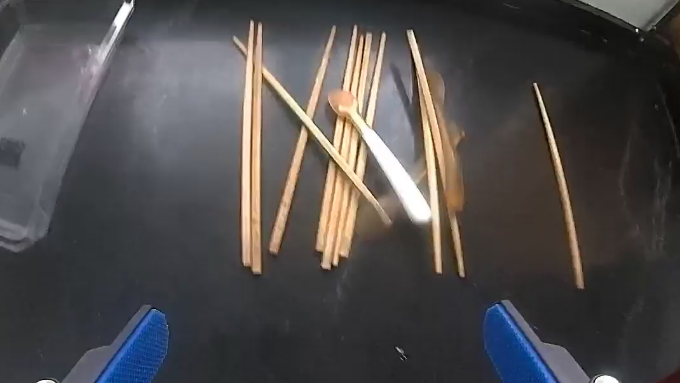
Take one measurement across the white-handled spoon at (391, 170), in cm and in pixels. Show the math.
Actual size ≈ 14.2 cm
Opposite edges: (335, 90), (428, 222)
Size in the image = √((428 - 335)² + (222 - 90)²) = 161 px
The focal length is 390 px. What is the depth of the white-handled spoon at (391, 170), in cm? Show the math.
Depth = focal length × actual size / size in the image = 390 × 14.2 / 161 = 34.4 cm
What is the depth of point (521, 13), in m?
0.448
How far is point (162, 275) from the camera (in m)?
0.277
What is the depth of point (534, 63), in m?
0.415
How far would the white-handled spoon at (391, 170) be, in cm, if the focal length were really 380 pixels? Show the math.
Depth = focal length × actual size / size in the image = 380 × 14.2 / 161 = 33.5 cm
